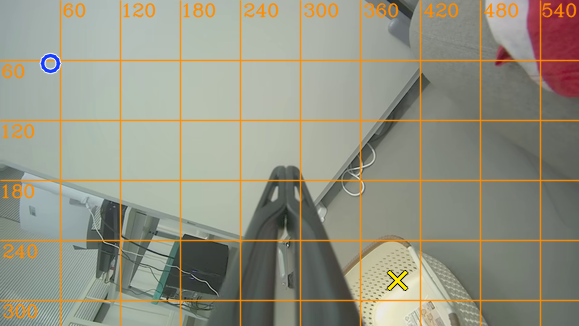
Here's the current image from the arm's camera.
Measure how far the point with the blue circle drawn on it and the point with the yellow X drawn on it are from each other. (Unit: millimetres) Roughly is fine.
roughly 1060mm
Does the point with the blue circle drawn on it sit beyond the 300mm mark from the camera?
yes
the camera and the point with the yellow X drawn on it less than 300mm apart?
no
